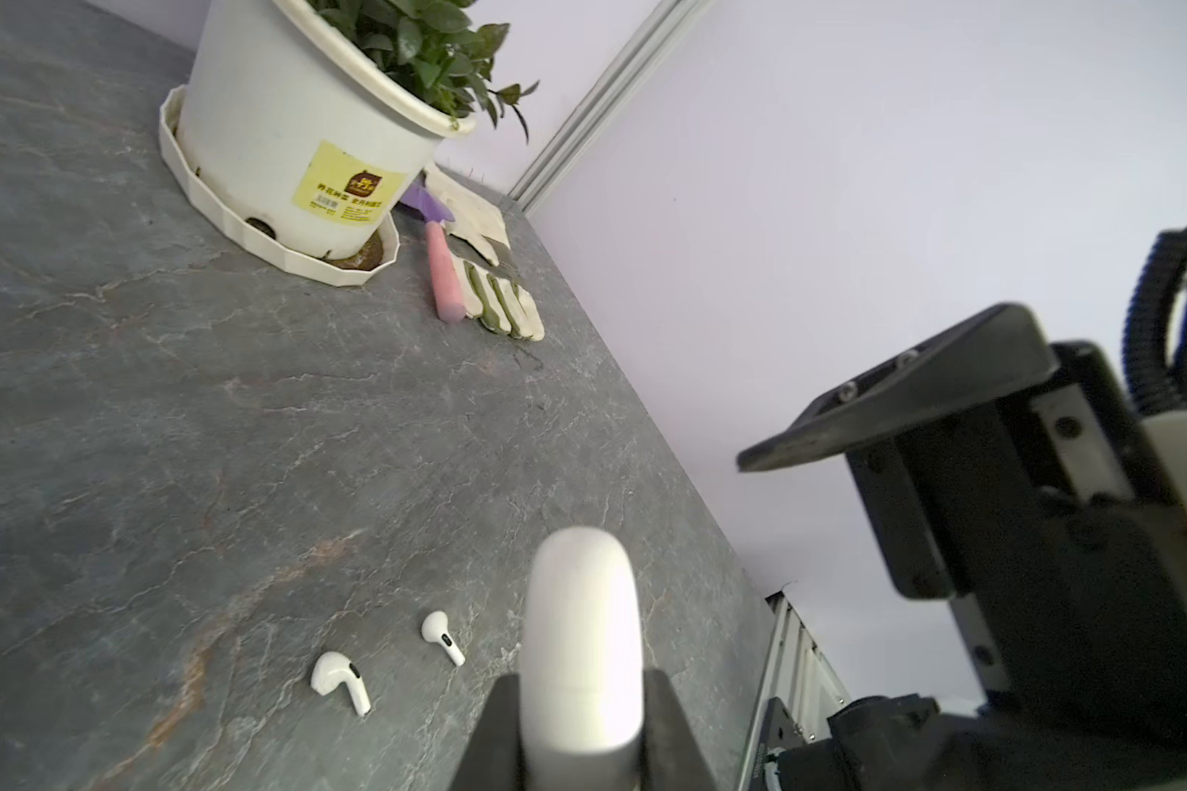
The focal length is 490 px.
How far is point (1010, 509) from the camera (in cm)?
12.8
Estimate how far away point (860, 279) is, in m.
0.636
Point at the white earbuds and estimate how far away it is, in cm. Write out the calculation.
Location: (338, 678)
Endpoints: (314, 665), (367, 694)
Size in the image = √((367 − 314)² + (694 − 665)²) = 60 px
Real size ≈ 2.7 cm
Distance = focal length × real size / size in the image = 490 × 2.7 / 60 = 22.1 cm
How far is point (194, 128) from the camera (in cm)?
29.9
